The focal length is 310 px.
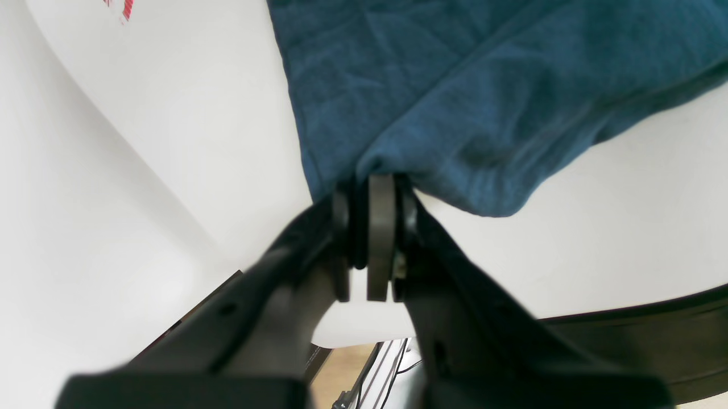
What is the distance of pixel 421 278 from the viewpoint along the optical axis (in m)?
0.09

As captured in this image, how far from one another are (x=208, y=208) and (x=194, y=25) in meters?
0.19

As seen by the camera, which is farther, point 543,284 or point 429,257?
point 543,284

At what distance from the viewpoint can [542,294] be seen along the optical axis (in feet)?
0.64

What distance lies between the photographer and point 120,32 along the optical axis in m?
0.27

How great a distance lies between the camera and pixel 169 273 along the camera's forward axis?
527 mm

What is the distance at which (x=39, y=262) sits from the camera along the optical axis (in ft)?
1.42

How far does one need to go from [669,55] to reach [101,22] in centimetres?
40.8

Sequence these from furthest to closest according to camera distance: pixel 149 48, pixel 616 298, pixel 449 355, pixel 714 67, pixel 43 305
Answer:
pixel 43 305, pixel 149 48, pixel 616 298, pixel 714 67, pixel 449 355

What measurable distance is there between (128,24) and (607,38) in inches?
13.52

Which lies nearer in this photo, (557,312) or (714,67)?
(714,67)

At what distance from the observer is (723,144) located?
0.381 ft

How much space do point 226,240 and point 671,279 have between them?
1.245ft

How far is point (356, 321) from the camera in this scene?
32.3 cm

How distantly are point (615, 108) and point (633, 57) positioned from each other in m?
0.02

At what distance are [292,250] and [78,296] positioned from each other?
57.8 cm

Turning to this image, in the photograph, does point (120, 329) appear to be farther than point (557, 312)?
Yes

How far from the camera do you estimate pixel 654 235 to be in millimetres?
145

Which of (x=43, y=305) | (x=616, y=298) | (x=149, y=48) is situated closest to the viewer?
(x=616, y=298)

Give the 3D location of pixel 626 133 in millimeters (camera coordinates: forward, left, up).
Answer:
(131, -110, 32)

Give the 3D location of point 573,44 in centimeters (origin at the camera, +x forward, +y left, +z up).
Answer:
(11.2, -7.5, 6.0)

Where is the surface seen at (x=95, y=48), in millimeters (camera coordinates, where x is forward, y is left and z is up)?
(305, 276, 161)

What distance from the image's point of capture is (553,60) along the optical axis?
115 mm
